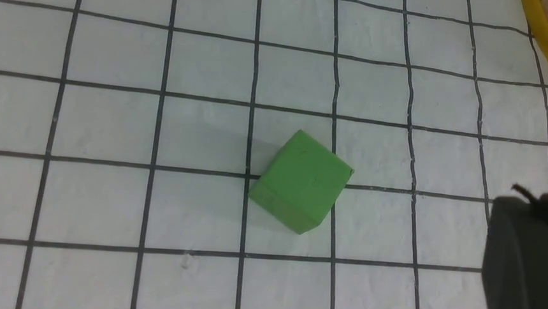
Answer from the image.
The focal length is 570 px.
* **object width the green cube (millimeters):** 36
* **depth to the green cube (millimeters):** 275
